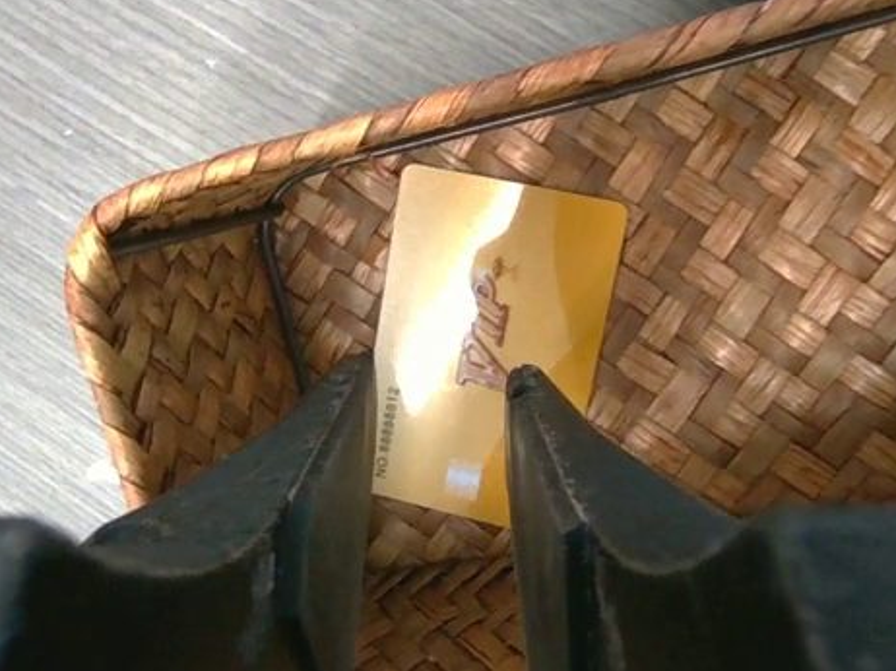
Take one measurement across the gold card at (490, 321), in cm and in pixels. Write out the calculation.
Physical span ≈ 8.5 cm
Endpoints: (454, 512), (517, 184)
Apparent span = √((517 − 454)² + (512 − 184)²) = 334 px
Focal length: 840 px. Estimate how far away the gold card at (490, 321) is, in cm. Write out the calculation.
Depth = focal length × physical span / apparent span = 840 × 8.5 / 334 = 21.4 cm
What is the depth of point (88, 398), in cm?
23.6
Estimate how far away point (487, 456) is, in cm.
21.2
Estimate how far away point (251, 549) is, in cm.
6.6
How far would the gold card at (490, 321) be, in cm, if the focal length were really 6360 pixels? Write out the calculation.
Depth = focal length × physical span / apparent span = 6360 × 8.5 / 334 = 161.9 cm
